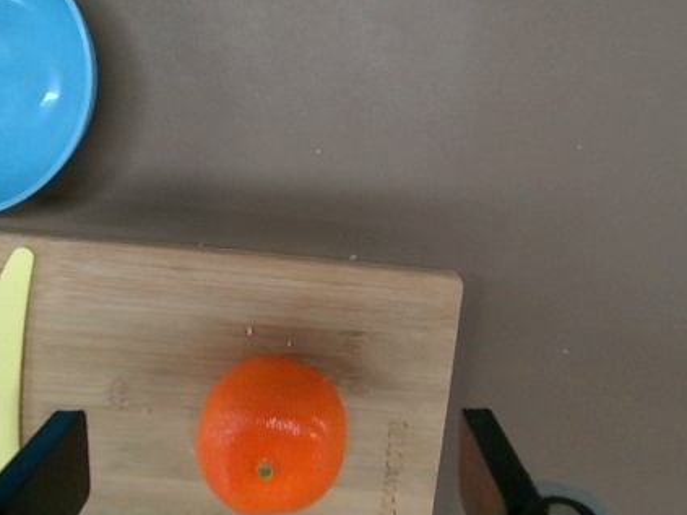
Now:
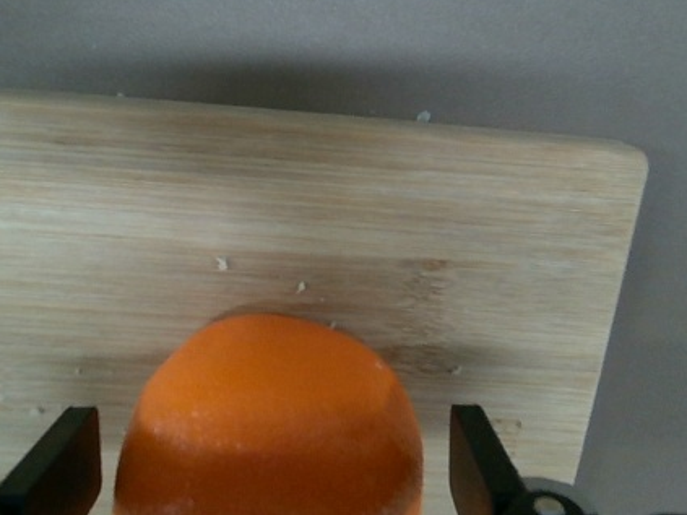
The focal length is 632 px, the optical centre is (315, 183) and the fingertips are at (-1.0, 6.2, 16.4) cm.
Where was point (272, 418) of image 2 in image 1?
[269, 411]
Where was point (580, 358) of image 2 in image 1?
[436, 386]
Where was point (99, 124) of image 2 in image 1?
[193, 260]
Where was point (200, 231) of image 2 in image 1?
[239, 314]
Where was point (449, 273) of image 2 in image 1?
[364, 338]
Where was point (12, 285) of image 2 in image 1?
[142, 340]
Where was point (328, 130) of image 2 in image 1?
[303, 265]
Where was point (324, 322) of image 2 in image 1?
[300, 363]
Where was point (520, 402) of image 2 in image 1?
[405, 411]
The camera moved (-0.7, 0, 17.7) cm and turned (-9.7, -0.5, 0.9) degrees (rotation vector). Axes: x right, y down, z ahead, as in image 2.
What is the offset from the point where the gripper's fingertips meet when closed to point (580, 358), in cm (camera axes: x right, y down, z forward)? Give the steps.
Same point in image 1: (436, 386)
Lens distortion: small
Without the rotation = (436, 386) rotated by (9.7, 0.5, -0.9) degrees = (439, 271)
Shift in x = 439 - 580 = -141 px
Pixels from centre = 439 - 315 = 124 px
Depth = (focal length × move right - pixels from centre × move ahead) / shift = (632 × (-0.7) - 124 × 17.7) / (-141) = (-442.4 - 2194.8) / (-141) = -2637.2 / (-141) = 18.7 cm
Right of the camera = (x - centre x) × depth / focal length = (580 - 315) × 18.7 / 632 = 7.8 cm
Down from the camera = (y - centre y) × depth / focal length = (358 - 183) × 18.7 / 632 = 5.2 cm
From the fingertips = (right, down, depth) - fingertips = (7.8, 5.2, 18.7) - (-1.0, 6.2, 16.4) = (8.8, -1.0, 2.3) cm
Between the fingers? no
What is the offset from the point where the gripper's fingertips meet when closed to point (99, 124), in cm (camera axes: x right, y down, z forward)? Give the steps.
Same point in image 1: (193, 260)
Lens distortion: small
Without the rotation = (193, 260) rotated by (9.7, 0.5, -0.9) degrees = (200, 154)
Shift in x = 200 - 99 = 101 px
Pixels from centre = 200 - 315 = -115 px
Depth = (focal length × move right - pixels from centre × move ahead) / shift = (632 × (-0.7) - (-115) × 17.7) / 101 = (-442.4 - (-2035.5)) / 101 = 1593.1 / 101 = 15.8 cm
Right of the camera = (x - centre x) × depth / focal length = (99 - 315) × 15.8 / 632 = -5.4 cm
Down from the camera = (y - centre y) × depth / focal length = (124 - 183) × 15.8 / 632 = -1.5 cm
From the fingertips = (right, down, depth) - fingertips = (-5.4, -1.5, 15.8) - (-1.0, 6.2, 16.4) = (-4.4, -7.7, -0.6) cm
Between the fingers? no
